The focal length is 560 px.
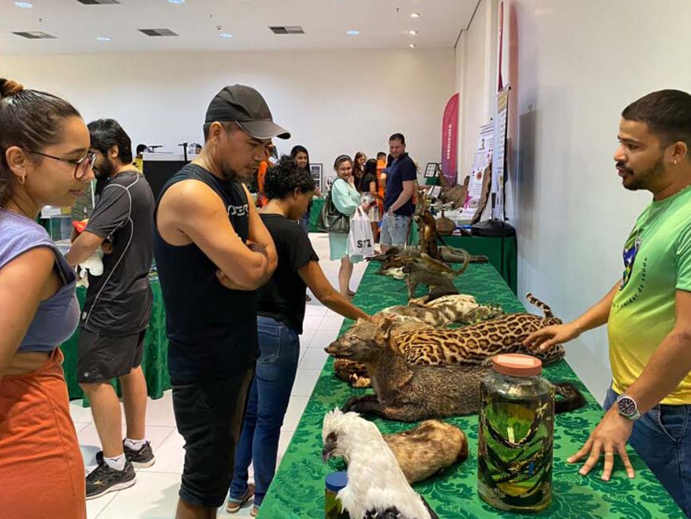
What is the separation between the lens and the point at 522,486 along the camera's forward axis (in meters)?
1.11

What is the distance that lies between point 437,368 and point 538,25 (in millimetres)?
3566

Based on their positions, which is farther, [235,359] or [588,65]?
[588,65]

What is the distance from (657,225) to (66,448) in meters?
1.44

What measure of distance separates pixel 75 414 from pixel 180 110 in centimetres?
1148

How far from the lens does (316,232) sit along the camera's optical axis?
38.4 ft

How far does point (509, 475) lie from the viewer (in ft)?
3.63

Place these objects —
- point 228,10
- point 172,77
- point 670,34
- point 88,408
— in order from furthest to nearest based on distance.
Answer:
1. point 172,77
2. point 228,10
3. point 88,408
4. point 670,34

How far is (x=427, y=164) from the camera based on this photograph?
1321cm

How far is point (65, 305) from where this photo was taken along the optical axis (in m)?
1.14

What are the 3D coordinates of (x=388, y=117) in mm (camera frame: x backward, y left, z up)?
(-13226, -1006, 3310)

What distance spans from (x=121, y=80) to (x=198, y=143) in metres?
2.60

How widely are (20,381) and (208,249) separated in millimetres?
588

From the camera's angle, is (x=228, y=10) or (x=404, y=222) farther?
(x=228, y=10)

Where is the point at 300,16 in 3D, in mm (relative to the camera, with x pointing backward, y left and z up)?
(-9845, 790, 4229)

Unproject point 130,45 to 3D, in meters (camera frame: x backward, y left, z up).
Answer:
(-12.54, 4.76, 4.75)

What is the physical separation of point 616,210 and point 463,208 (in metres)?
4.05

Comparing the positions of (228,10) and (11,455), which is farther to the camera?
(228,10)

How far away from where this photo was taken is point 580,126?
3.16 meters

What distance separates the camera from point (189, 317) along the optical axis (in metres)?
1.68

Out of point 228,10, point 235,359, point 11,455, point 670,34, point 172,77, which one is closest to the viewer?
point 11,455

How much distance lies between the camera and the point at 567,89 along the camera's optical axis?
3438mm

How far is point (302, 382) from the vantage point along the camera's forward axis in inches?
161
